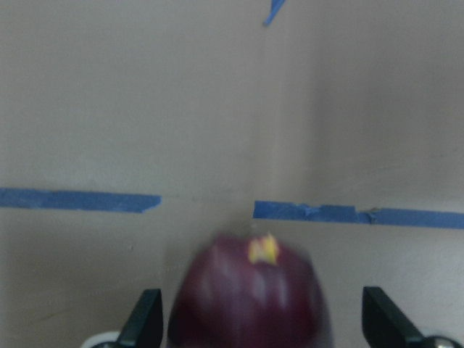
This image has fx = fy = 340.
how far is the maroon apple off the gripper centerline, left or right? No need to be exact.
4 millimeters to the left
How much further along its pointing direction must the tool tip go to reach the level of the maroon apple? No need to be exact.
6 millimeters
